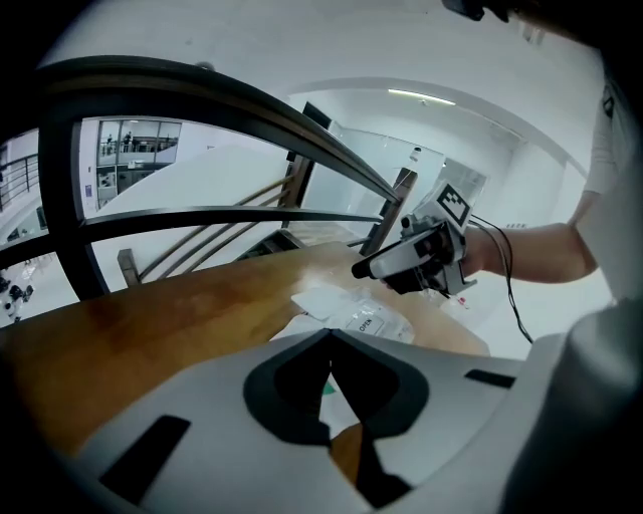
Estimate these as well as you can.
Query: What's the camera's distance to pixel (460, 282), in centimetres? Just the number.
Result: 17.6
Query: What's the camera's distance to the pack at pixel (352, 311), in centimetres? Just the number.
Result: 17.9
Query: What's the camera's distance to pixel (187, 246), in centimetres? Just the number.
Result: 134.2
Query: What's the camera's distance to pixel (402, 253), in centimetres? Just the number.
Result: 16.7
